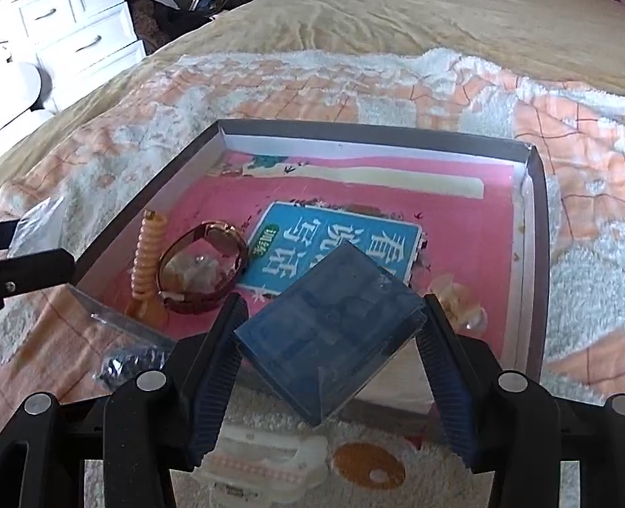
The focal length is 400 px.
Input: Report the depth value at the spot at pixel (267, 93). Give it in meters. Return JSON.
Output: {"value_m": 0.512}
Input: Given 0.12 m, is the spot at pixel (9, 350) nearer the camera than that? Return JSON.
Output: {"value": false}
